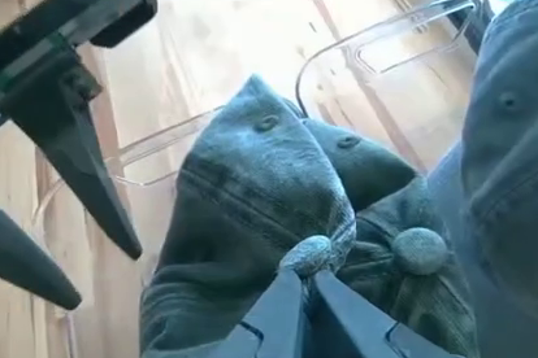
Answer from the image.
[request] Edge to edge, how wide is the round fabric button located at x=420, y=247, in inches?
[reply] 0.7 inches.
[request] Find the distance between the round fabric button located at x=420, y=247 and the camera.
[A] 5.3 inches
[B] 7.8 inches
[C] 17.3 inches
[D] 11.7 inches
[reply] [A]
